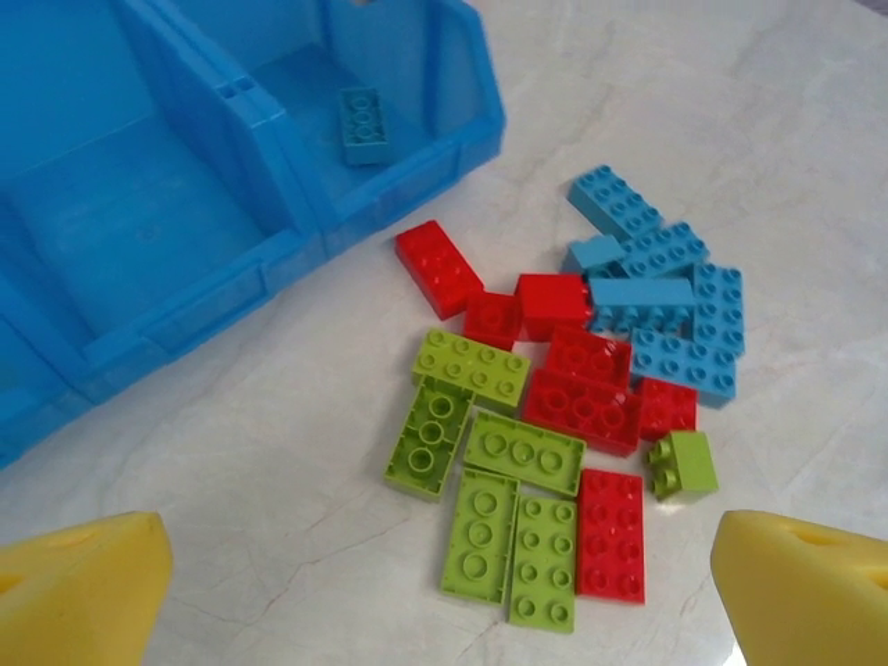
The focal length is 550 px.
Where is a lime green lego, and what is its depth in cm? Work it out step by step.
Position in the image: (479, 554)
Opposite edges: (471, 598), (494, 475)
Span in the image = sqrt((494 - 471)^2 + (598 - 475)^2) = 125 px
True span ≈ 6.2 cm
Depth = focal length * true span / span in the image = 550 * 6.2 / 125 = 27.3 cm
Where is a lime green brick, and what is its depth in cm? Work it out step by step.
Position in the image: (494, 373)
Opposite edges: (419, 353), (521, 387)
Span in the image = sqrt((521 - 419)^2 + (387 - 353)^2) = 108 px
True span ≈ 6.2 cm
Depth = focal length * true span / span in the image = 550 * 6.2 / 108 = 31.6 cm
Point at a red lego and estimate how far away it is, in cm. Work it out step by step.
Position in the image: (430, 255)
Opposite edges: (417, 281), (459, 253)
Span in the image = sqrt((459 - 417)^2 + (281 - 253)^2) = 50 px
True span ≈ 3.4 cm
Depth = focal length * true span / span in the image = 550 * 3.4 / 50 = 37.4 cm
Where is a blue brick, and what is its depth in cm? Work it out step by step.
Position in the image: (618, 211)
Opposite edges: (580, 176), (643, 233)
Span in the image = sqrt((643 - 580)^2 + (233 - 176)^2) = 85 px
True span ≈ 6.1 cm
Depth = focal length * true span / span in the image = 550 * 6.1 / 85 = 39.5 cm
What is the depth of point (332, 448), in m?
0.311
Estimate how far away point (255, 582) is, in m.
0.276
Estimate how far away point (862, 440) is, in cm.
32.6
